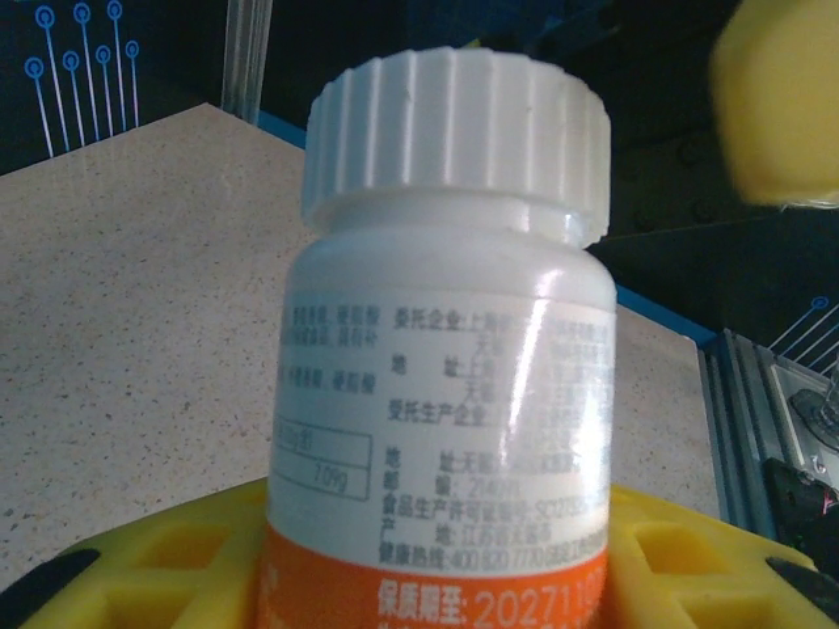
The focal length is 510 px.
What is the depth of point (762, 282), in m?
0.617
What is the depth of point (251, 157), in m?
0.611
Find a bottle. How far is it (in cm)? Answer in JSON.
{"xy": [438, 481], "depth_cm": 5.0}
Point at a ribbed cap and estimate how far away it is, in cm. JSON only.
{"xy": [443, 118], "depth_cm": 5.3}
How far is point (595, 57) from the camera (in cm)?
13.2
